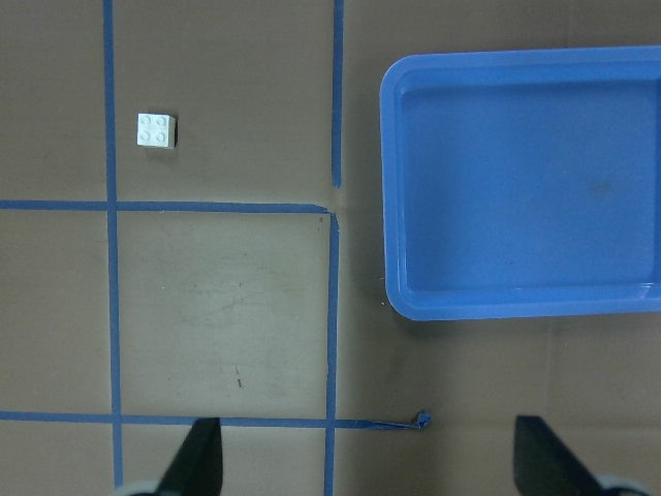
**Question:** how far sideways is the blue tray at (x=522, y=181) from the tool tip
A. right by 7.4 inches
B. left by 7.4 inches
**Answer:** A.

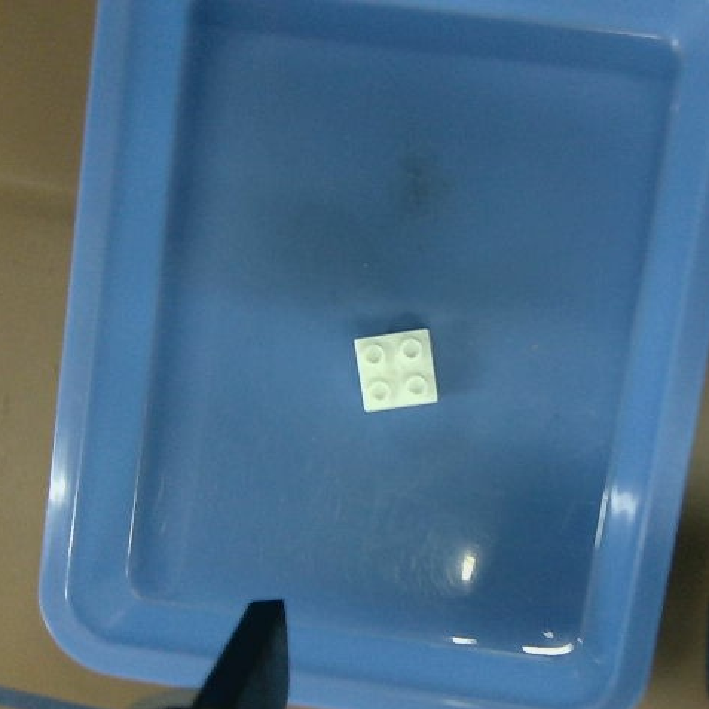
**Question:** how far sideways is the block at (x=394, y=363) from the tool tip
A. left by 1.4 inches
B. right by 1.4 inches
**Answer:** A.

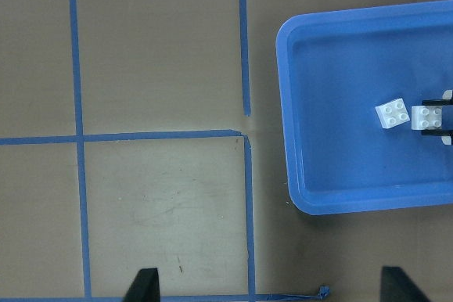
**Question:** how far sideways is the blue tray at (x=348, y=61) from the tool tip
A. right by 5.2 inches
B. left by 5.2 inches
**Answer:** A.

